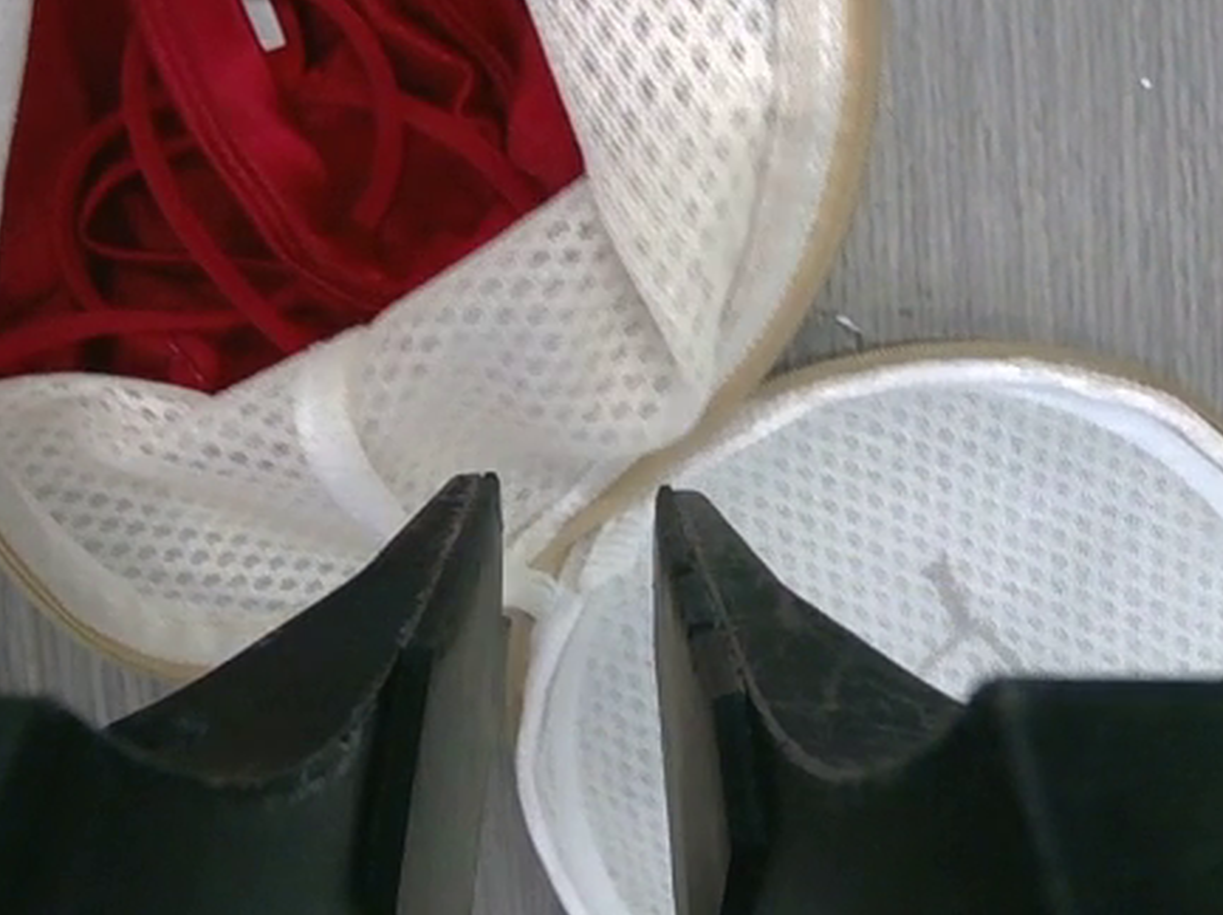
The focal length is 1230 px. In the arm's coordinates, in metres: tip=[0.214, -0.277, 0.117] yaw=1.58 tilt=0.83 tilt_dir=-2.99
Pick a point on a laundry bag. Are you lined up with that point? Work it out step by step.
Laundry bag: pixel (173, 504)
Where the gripper would land, going straight down: (609, 471)
Offset right in the image: about -0.077 m
Offset up in the image: about -0.009 m
Image right, in the arm's axes = (cos(yaw), sin(yaw)) = (cos(1.58), sin(1.58)) = (-0.009, 1.000)
Image up, in the arm's axes = (-sin(yaw), cos(yaw)) = (-1.000, -0.009)
Move = offset right * image right + offset up * image up = -0.077 * (-0.009, 1.000) + (-0.009) * (-1.000, -0.009) = (0.010, -0.077) m
Target = tip + move = (0.214, -0.277) + (0.010, -0.077) = (0.224, -0.354) m
Length of the move = sqrt(0.010^2 + (-0.077)^2) = 0.078 m
Lined up (within 0.02 m)? 0.078 >= 0.02, so no
